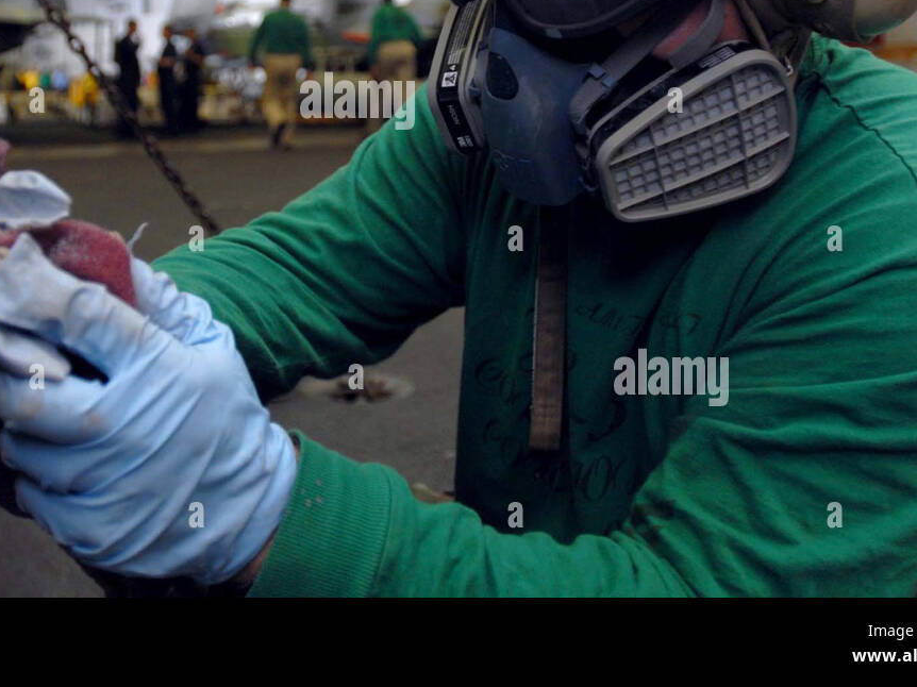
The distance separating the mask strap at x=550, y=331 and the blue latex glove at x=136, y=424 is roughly 30.0 cm.
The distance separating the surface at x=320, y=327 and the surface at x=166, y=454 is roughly 30.1 cm.
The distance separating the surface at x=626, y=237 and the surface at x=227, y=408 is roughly 29.1 cm.
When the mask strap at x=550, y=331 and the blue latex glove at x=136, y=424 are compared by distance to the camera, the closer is the blue latex glove.
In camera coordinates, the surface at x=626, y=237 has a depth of 79.8 cm.
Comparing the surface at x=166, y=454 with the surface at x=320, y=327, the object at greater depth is the surface at x=320, y=327.
